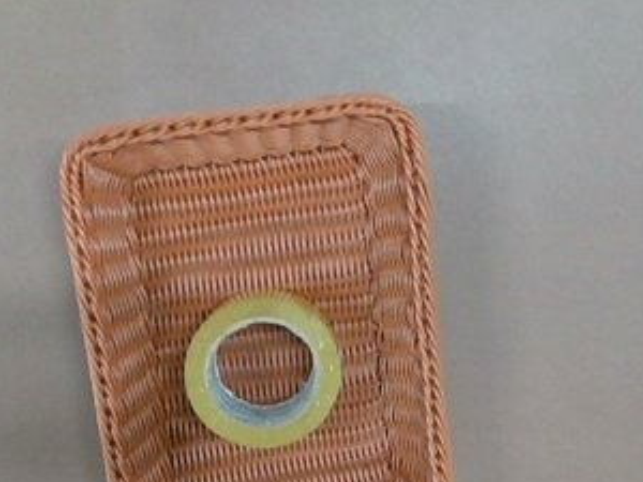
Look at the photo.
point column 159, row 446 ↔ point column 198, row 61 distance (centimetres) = 29.0
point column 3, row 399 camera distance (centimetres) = 63.5
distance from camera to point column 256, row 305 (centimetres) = 59.4
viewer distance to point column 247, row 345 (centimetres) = 63.3
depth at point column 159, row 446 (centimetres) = 62.7
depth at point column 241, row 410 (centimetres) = 61.3
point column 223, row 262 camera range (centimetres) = 62.6
